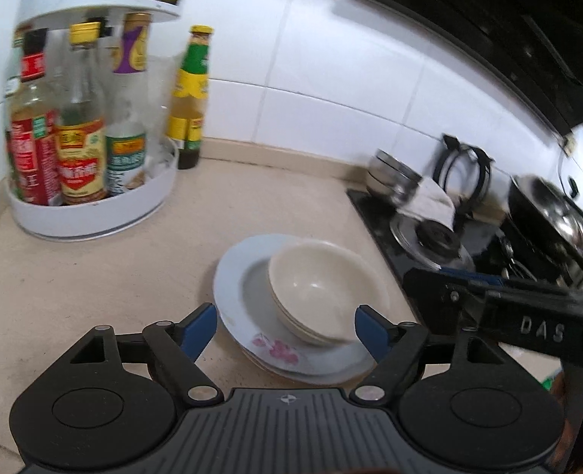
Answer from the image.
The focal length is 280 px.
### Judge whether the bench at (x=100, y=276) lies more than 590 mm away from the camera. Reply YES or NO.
NO

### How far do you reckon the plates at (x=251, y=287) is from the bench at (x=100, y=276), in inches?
Straight line: 6.9 in.

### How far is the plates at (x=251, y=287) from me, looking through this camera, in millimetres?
Roughly 270 mm.

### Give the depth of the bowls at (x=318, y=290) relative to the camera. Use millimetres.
It's about 287 mm away.

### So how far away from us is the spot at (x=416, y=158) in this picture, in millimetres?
About 656 mm.

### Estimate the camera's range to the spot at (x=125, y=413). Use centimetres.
Approximately 4.5 cm.

